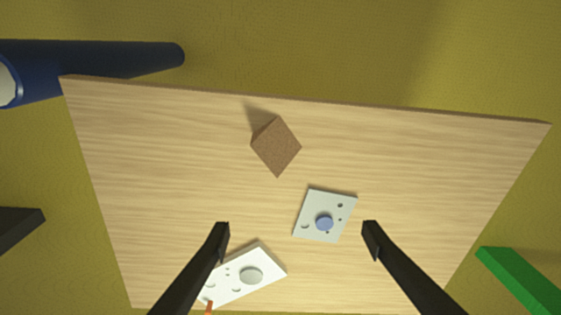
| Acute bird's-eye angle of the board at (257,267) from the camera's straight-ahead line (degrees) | 61 |
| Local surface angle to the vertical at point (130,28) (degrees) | 90 |
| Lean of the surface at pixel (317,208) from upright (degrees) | 90 |
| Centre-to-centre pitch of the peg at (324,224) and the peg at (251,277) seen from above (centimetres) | 20 |
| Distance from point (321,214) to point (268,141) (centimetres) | 19 |
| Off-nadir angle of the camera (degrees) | 27 |
